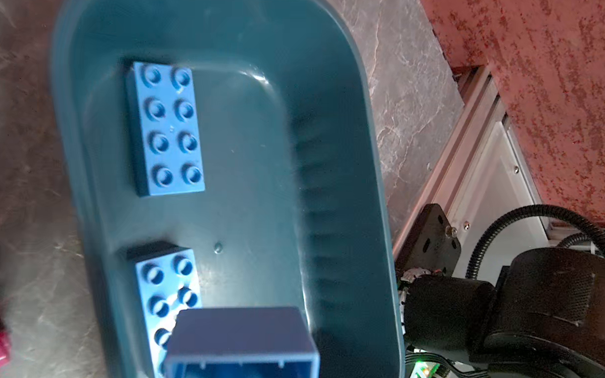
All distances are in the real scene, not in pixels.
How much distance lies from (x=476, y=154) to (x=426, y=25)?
0.503 ft

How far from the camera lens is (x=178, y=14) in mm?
157

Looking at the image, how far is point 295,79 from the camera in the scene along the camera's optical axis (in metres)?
0.228

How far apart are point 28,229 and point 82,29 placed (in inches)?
3.61

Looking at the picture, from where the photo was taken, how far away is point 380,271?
214mm

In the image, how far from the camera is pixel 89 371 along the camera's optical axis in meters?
0.149

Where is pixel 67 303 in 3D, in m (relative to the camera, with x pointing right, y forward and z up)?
(-0.118, 0.145, -0.053)

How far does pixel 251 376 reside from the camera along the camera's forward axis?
0.070 metres

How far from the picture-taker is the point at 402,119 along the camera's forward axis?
0.353 m

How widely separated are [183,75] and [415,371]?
324 mm

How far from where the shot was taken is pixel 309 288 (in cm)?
24.5

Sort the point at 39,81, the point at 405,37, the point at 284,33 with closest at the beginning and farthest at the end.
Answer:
the point at 39,81
the point at 284,33
the point at 405,37

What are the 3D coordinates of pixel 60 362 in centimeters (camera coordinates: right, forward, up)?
(-12.0, 14.0, -8.0)

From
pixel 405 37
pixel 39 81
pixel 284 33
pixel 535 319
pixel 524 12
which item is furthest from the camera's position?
pixel 524 12

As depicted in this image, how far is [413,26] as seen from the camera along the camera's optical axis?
1.241 feet

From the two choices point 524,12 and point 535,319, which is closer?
point 535,319

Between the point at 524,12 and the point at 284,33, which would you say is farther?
the point at 524,12

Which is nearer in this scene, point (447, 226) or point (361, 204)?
point (361, 204)

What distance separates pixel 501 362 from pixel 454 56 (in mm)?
377

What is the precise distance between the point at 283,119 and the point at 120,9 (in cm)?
12.7

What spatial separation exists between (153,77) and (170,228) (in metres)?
0.077

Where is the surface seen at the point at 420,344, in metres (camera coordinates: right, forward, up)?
(0.087, 0.268, -0.111)

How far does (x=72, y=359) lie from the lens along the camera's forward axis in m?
0.144
